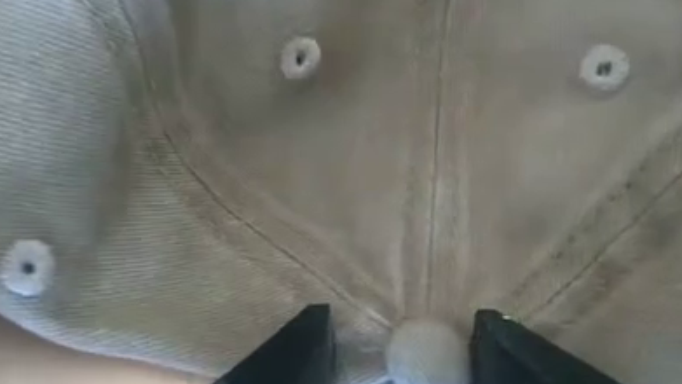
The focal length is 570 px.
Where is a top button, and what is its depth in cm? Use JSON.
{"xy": [426, 351], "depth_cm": 10.0}
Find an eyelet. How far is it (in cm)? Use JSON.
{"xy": [27, 271], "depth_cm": 10.8}
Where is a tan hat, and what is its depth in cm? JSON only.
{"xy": [426, 130], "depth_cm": 11.8}
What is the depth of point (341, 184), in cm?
11.7
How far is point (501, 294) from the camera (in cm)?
10.4
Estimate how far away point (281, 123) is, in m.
0.12
